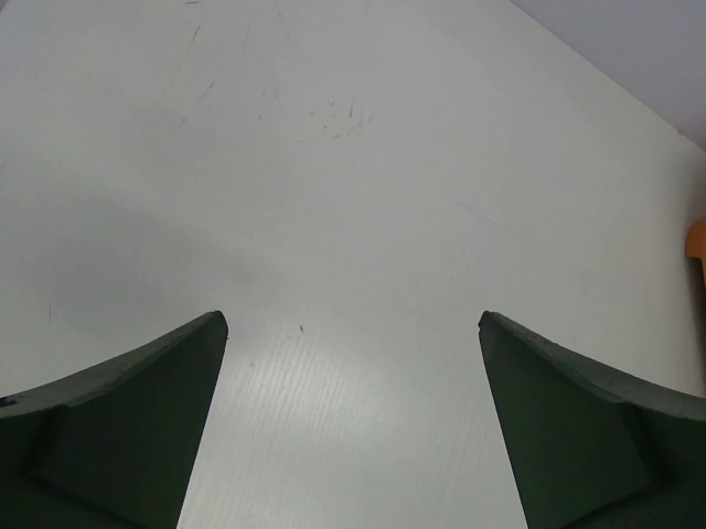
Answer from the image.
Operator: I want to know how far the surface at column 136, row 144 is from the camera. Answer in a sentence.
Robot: Along the camera's viewing axis, the surface at column 136, row 144 is 332 millimeters out.
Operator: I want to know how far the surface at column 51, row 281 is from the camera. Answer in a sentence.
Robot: Along the camera's viewing axis, the surface at column 51, row 281 is 305 millimeters out.
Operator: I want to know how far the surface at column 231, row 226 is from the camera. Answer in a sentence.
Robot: Along the camera's viewing axis, the surface at column 231, row 226 is 353 millimeters out.
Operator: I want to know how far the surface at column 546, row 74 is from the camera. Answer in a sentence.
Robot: Along the camera's viewing axis, the surface at column 546, row 74 is 501 millimeters out.
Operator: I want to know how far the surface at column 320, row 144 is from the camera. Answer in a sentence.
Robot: Along the camera's viewing axis, the surface at column 320, row 144 is 388 millimeters out.
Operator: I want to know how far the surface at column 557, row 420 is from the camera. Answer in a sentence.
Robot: Along the camera's viewing axis, the surface at column 557, row 420 is 93 millimeters out.
